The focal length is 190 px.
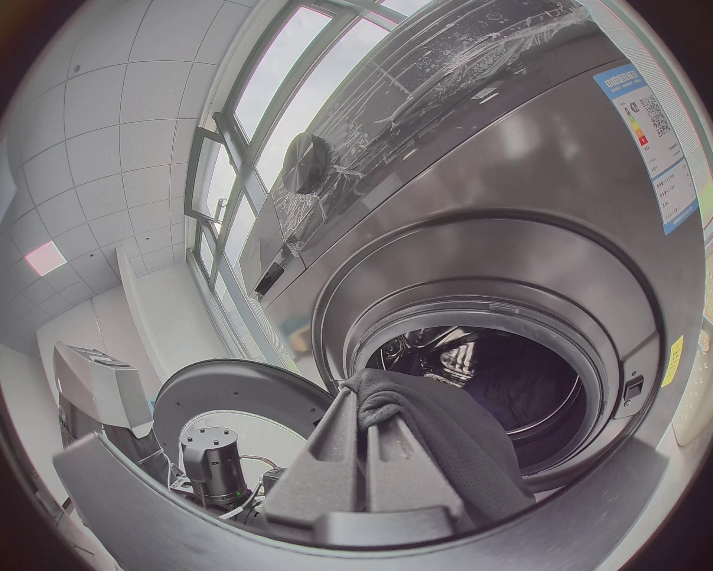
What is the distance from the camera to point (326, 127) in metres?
0.14

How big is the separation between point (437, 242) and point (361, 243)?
0.217ft

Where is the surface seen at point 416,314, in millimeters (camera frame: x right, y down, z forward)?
(54, 27, 168)

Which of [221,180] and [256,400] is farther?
[221,180]

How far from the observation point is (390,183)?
133 mm

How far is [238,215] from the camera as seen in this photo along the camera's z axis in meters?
1.81

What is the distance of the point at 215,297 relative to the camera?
3.25 metres

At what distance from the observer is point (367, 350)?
0.739 feet

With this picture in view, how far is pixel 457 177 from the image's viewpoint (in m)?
0.11

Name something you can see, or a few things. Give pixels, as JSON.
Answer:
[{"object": "small yellow sticker", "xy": [673, 360]}]

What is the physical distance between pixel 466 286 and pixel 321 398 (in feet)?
0.92

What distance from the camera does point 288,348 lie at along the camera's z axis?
0.36m

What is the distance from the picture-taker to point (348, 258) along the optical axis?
188 millimetres

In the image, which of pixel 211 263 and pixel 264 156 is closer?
pixel 264 156

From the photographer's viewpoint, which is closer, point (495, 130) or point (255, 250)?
point (495, 130)

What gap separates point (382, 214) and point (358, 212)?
0.02 meters

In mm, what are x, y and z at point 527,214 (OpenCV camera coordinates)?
(107, -44, 92)

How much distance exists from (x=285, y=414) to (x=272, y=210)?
0.31 meters
